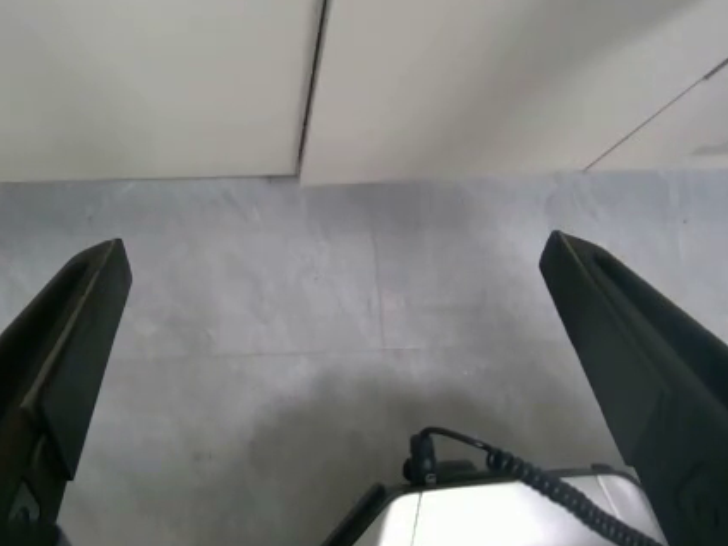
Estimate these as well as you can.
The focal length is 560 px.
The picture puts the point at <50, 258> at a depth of 70 centimeters.
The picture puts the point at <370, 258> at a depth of 81 centimeters.
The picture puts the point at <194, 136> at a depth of 57 centimeters.
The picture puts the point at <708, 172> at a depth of 99 centimeters.
